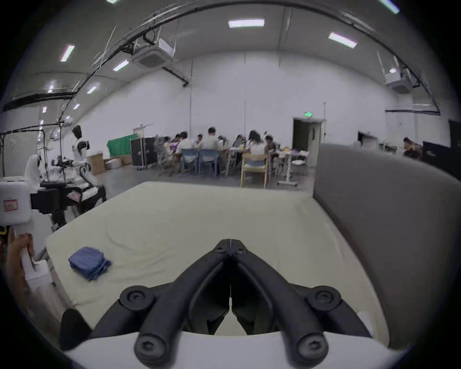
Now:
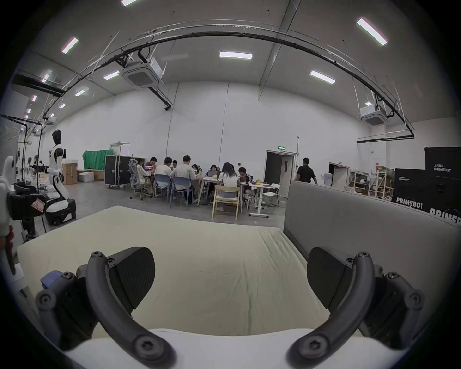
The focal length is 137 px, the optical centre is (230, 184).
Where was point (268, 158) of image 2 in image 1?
[295, 126]
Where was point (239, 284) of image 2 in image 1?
[269, 245]
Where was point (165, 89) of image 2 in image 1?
[179, 67]
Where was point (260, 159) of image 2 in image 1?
[286, 128]
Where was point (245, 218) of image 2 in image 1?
[274, 186]
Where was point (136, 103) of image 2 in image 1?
[152, 85]
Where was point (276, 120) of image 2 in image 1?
[300, 87]
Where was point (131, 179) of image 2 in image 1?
[159, 157]
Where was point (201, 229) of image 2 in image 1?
[230, 194]
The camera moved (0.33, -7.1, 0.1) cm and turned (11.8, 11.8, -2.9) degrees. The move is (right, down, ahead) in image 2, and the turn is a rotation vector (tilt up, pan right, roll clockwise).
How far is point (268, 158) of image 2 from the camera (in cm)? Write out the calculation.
Match in image 1: (295, 126)
Lens distortion: too large to triangulate
Depth by eye ≈ 654.6 cm
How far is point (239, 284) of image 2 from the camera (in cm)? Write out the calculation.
Match in image 1: (269, 245)
Lens distortion: too large to triangulate
Depth by eye ≈ 56.1 cm
